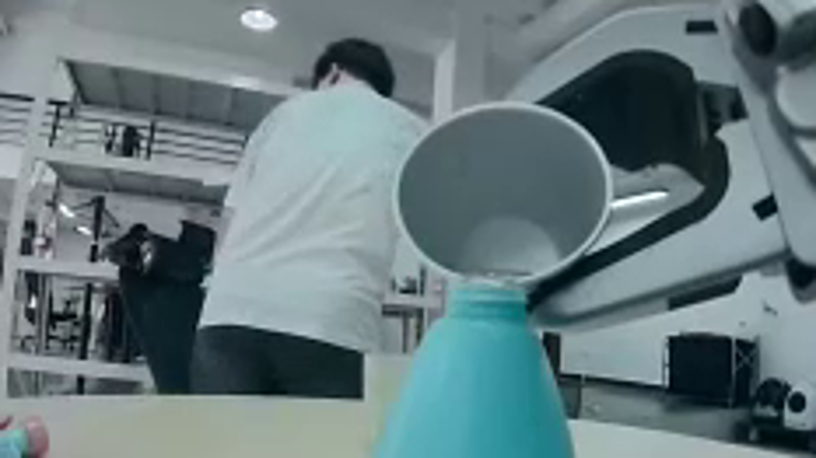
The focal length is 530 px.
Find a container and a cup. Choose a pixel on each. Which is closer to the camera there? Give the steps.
Container: at (467, 428), depth ≈ 14.5 cm
Cup: at (502, 190), depth ≈ 20.3 cm
Depths: 14.5 < 20.3
Closer to the camera: container
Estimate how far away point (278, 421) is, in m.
0.647
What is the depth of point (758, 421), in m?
4.312
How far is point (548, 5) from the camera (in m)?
2.995
